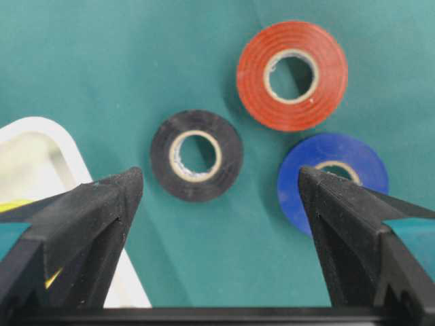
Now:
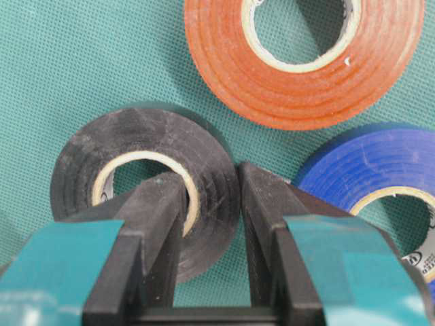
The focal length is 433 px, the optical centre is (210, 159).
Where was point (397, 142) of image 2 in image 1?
[333, 139]
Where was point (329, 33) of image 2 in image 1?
[304, 87]
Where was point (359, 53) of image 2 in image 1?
[317, 97]
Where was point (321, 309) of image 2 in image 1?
on the gripper
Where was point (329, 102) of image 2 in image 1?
[302, 118]
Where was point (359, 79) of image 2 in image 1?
[316, 108]
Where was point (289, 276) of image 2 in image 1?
on the gripper
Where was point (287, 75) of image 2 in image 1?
[283, 104]
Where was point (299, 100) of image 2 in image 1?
[288, 116]
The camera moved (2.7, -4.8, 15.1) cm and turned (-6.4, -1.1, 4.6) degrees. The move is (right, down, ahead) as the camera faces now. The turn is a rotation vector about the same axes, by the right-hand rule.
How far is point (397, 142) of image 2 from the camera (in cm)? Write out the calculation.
In image 1: (333, 139)
Lens distortion: small
Corrected for the turn = (333, 139) rotated by (6.4, 1.1, -4.6) degrees = (340, 79)
Disparity in y = 79 - 142 = -63 px
Pixels from centre = 79 - 159 = -80 px
Depth = (focal length * move down - pixels from centre * move ahead) / disparity = (433 * (-4.8) - (-80) * 15.1) / (-63) = (-2078.4 - (-1208)) / (-63) = -870.4 / (-63) = 13.8 cm
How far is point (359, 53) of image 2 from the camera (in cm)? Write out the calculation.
In image 1: (317, 97)
Lens distortion: small
Corrected for the turn = (317, 97) rotated by (6.4, 1.1, -4.6) degrees = (321, 37)
Disparity in x = 321 - 359 = -38 px
Pixels from centre = 321 - 210 = 111 px
Depth = (focal length * move right - pixels from centre * move ahead) / disparity = (433 * 2.7 - 111 * 15.1) / (-38) = (1169.1 - 1676.1) / (-38) = -507 / (-38) = 13.3 cm
